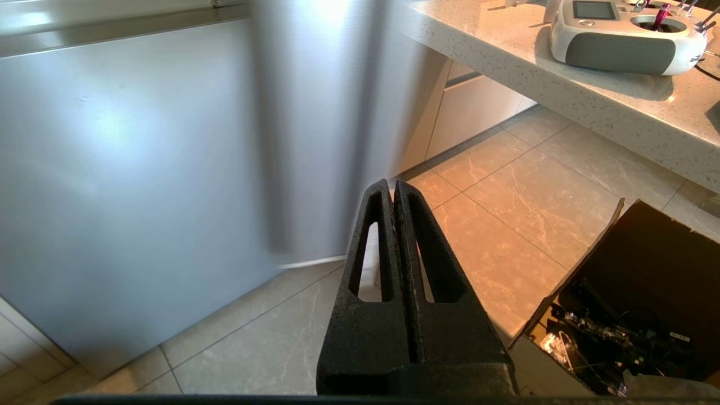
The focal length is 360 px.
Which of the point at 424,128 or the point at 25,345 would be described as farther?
the point at 424,128

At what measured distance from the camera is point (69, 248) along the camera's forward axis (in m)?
0.614

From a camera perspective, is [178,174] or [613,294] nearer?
[178,174]

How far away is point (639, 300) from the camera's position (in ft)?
3.273

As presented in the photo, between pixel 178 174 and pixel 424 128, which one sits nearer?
pixel 178 174

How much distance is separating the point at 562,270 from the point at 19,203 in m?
1.380

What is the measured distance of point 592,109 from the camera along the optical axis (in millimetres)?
405

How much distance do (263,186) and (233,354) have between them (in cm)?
46.4

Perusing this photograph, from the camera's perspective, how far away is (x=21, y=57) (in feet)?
1.430

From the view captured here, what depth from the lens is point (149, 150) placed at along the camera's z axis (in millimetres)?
606

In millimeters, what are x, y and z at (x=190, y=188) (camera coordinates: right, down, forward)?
(-333, -29, 703)

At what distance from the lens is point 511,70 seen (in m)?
0.451

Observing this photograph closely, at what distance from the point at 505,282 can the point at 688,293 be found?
0.446 m

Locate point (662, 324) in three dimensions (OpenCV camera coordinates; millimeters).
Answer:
(827, 334, 977)

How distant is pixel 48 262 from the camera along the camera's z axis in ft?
1.980

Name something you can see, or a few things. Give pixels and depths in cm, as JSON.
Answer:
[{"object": "stone counter", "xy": [563, 72], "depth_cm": 41.3}, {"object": "remote controller", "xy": [619, 34], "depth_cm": 38.4}, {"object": "open cardboard box", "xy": [647, 297], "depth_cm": 98.0}]

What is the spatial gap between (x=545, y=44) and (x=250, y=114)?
1.666 feet

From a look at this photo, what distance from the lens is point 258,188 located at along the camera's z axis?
82.3 centimetres
